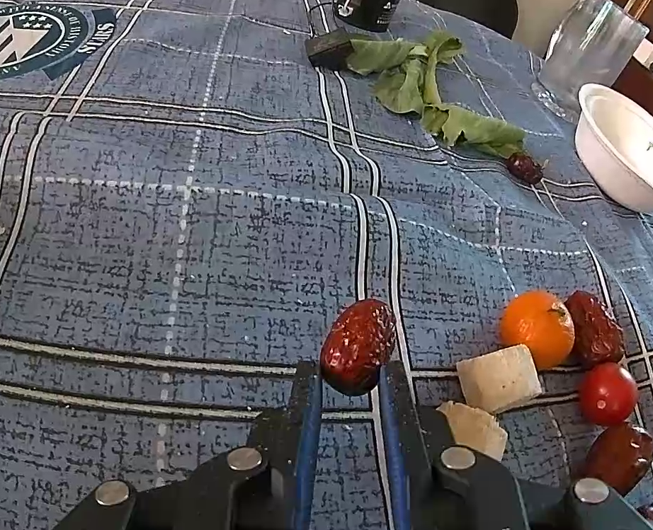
Between the spot at (68, 490) and the spot at (376, 505), which is further from where the shot was taken? -> the spot at (376, 505)
Out of the spot at (299, 71) and the spot at (60, 412), which is closer in? -> the spot at (60, 412)
In this image, is the spot at (197, 507) over 100 millimetres away from the camera? (Y/N) -> N
Measure how far the spot at (68, 490) and the spot at (138, 435) are from each other. Answer in millimeters. -> 29 millimetres
Need the closer of the spot at (138, 435) and the spot at (88, 42) to the camera. -> the spot at (138, 435)
